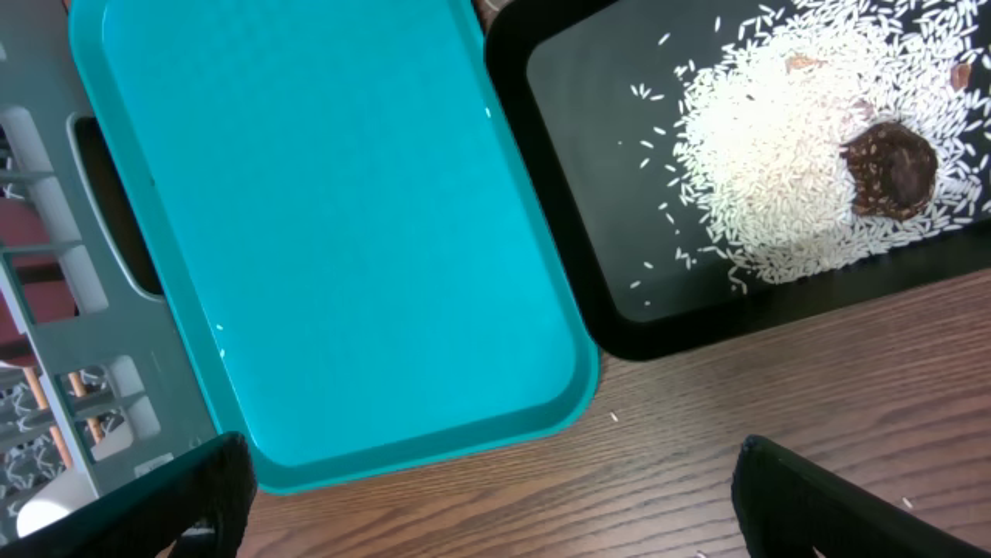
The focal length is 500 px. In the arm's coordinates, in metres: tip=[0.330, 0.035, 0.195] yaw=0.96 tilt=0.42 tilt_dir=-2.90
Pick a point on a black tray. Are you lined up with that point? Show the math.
Black tray: at (576, 113)
Going straight down, the gripper lands at: (607, 286)
Offset right in the picture ≈ -0.020 m
Offset up in the picture ≈ 0.096 m
Picture right, in the arm's axes = (cos(yaw), sin(yaw)) = (cos(0.96), sin(0.96)) = (0.574, 0.819)
Picture up, in the arm's axes = (-sin(yaw), cos(yaw)) = (-0.819, 0.574)
Move = offset right × picture right + offset up × picture up = -0.020 × (0.574, 0.819) + 0.096 × (-0.819, 0.574) = (-0.090, 0.039) m
Goal = tip + move = (0.330, 0.035) + (-0.090, 0.039) = (0.240, 0.074) m
Distance to move = √((-0.090)² + 0.039²) = 0.098 m
Lined up (within 0.02 m)? 0.098 ≥ 0.02, so no
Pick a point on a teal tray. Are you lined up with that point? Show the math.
Teal tray: at (390, 347)
Going straight down, the gripper lands at: (607, 286)
Offset right in the picture ≈ -0.141 m
Offset up in the picture ≈ -0.051 m
Picture right, in the arm's axes = (cos(yaw), sin(yaw)) = (cos(0.96), sin(0.96)) = (0.574, 0.819)
Picture up, in the arm's axes = (-sin(yaw), cos(yaw)) = (-0.819, 0.574)
Move = offset right × picture right + offset up × picture up = -0.141 × (0.574, 0.819) + (-0.051) × (-0.819, 0.574) = (-0.039, -0.145) m
Goal = tip + move = (0.330, 0.035) + (-0.039, -0.145) = (0.291, -0.110) m
Distance to move = √((-0.039)² + (-0.145)²) = 0.150 m
Lined up (within 0.02 m)? 0.150 ≥ 0.02, so no
